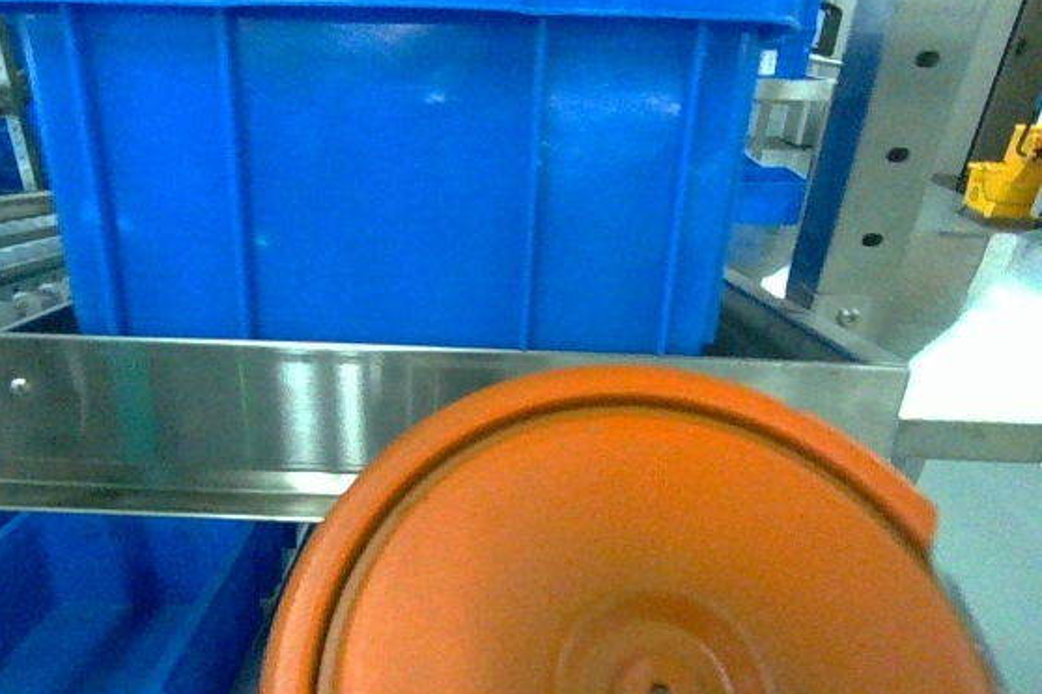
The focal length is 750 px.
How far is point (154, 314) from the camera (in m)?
0.379
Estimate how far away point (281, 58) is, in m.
0.328
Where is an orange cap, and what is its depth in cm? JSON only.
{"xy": [652, 652], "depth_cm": 13.5}
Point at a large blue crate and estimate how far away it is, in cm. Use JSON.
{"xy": [387, 166], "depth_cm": 34.5}
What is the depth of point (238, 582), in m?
0.957
